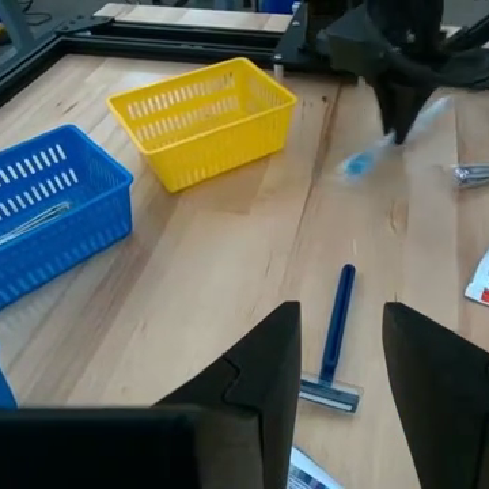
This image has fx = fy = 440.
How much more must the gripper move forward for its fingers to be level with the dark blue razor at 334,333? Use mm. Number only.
167
